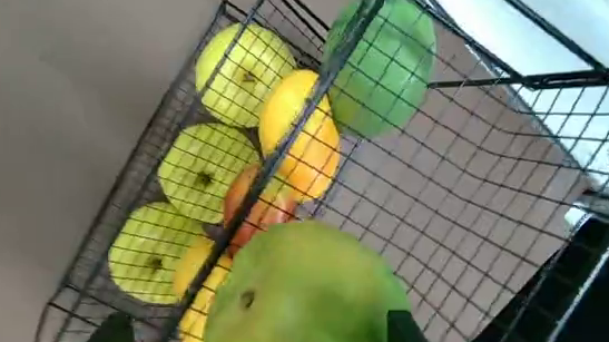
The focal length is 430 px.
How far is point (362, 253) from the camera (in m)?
0.168
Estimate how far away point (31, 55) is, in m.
0.498
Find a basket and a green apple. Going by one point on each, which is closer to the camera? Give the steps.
Basket: at (443, 171), depth ≈ 58.7 cm
Green apple: at (210, 154), depth ≈ 45.2 cm
Compare the depths: 45.2 < 58.7
Closer to the camera: green apple
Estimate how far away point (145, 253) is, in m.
0.460
